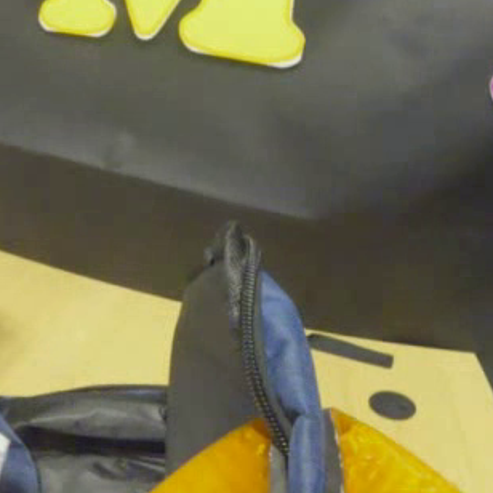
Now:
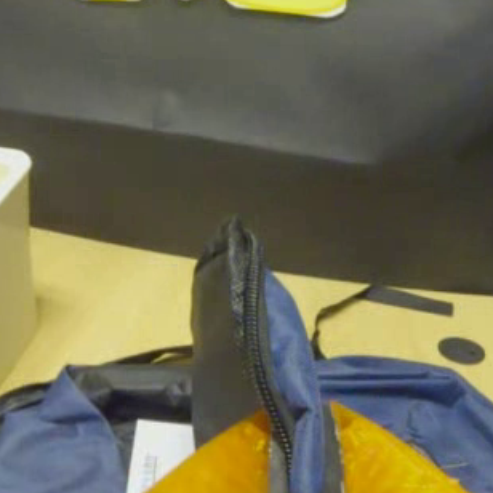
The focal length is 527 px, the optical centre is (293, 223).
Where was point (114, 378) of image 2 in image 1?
[34, 412]
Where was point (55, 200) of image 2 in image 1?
[8, 230]
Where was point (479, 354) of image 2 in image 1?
[410, 409]
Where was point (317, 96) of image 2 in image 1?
[266, 147]
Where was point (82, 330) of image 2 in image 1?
[23, 358]
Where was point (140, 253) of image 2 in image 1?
[90, 283]
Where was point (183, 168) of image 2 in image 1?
[133, 208]
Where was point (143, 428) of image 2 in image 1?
[56, 462]
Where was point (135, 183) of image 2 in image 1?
[88, 217]
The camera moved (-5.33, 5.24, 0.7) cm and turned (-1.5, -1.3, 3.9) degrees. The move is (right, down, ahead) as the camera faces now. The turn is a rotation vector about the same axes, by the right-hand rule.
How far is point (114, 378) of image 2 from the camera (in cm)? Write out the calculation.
In image 1: (34, 412)
Lens distortion: too large to triangulate
Depth by eye ≈ 39.5 cm
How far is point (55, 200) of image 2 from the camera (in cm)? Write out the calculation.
In image 1: (8, 230)
Lens distortion: too large to triangulate
Depth by eye ≈ 71.1 cm
